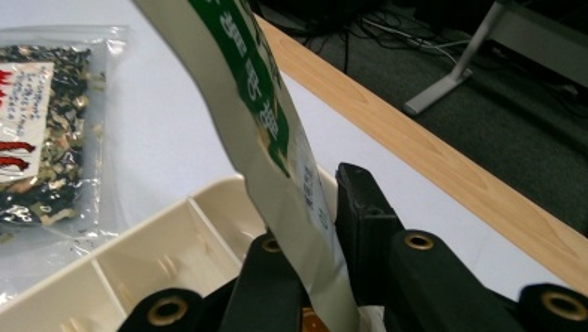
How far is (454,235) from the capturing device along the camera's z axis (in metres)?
0.24

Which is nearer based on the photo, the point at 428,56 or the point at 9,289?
the point at 9,289

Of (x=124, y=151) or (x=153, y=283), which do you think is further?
(x=124, y=151)

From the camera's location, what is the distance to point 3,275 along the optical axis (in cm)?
17.0

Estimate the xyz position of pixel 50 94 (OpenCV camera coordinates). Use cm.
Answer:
(-18.7, -5.5, 25.1)

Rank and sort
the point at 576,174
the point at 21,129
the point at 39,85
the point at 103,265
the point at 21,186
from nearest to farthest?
1. the point at 103,265
2. the point at 21,186
3. the point at 21,129
4. the point at 39,85
5. the point at 576,174

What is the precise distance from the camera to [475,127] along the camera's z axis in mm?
1355

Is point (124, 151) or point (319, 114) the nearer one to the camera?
point (124, 151)

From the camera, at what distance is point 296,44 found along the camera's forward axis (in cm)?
39.2

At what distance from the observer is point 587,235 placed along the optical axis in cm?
109.1

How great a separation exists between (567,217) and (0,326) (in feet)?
4.85

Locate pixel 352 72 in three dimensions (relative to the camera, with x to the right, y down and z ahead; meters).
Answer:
(0.268, -0.428, 1.488)

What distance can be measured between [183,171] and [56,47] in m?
0.17

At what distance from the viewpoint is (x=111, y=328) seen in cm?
17.1

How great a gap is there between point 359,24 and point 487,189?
166.9 cm

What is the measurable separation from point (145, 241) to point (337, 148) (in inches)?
6.55

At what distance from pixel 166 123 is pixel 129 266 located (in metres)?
0.14

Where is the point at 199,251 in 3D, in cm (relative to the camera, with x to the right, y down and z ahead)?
(-5.6, 5.2, 19.5)

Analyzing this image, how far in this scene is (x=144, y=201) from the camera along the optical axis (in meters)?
0.22

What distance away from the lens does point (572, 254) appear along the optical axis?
0.867 feet

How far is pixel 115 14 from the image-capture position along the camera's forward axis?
0.35m

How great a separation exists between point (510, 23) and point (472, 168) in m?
1.31

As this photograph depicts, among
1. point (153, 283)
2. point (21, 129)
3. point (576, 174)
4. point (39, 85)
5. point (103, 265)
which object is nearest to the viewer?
point (103, 265)
